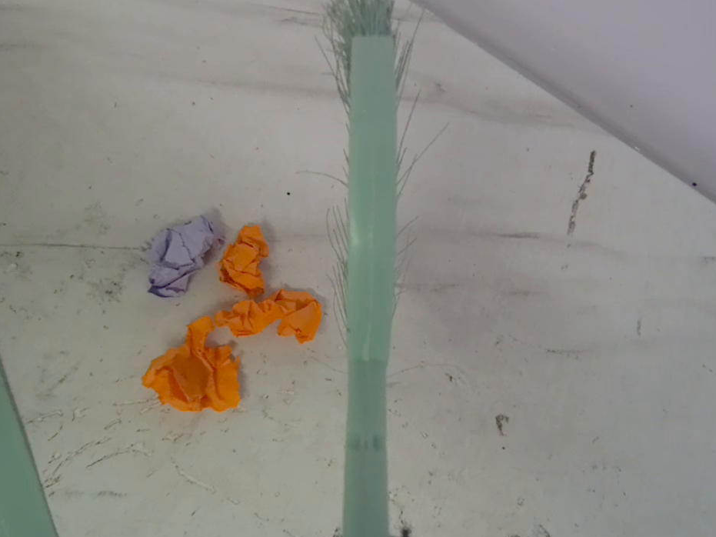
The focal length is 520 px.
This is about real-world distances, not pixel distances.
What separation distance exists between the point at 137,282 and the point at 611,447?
27.6cm

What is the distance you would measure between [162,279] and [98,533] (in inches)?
4.17

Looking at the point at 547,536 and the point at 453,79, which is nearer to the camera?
the point at 547,536

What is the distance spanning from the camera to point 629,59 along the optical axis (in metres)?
0.366

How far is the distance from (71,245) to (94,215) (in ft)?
0.058

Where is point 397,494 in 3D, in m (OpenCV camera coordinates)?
(0.020, 0.106, 0.260)

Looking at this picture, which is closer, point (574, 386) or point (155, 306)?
point (155, 306)

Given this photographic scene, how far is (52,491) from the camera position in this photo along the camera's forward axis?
22.0 cm

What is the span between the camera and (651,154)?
413mm

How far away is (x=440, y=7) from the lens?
388 mm

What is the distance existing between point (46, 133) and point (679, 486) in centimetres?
39.8

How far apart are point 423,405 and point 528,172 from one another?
166mm

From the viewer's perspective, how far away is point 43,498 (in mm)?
219

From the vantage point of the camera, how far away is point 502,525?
27.0 cm

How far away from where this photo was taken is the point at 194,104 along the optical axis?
0.968 feet

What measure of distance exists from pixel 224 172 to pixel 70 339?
11.0cm

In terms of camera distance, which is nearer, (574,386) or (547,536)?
(547,536)

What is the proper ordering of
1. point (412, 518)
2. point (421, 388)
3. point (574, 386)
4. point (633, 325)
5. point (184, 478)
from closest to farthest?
1. point (184, 478)
2. point (412, 518)
3. point (421, 388)
4. point (574, 386)
5. point (633, 325)

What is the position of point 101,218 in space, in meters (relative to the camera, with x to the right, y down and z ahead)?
(-0.129, -0.024, 0.262)

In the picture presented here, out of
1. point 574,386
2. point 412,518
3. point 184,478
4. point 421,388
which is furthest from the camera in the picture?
point 574,386

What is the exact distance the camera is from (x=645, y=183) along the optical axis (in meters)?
0.374

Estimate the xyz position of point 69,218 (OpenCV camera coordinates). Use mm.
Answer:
(-142, -23, 257)

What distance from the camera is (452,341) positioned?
0.965 ft
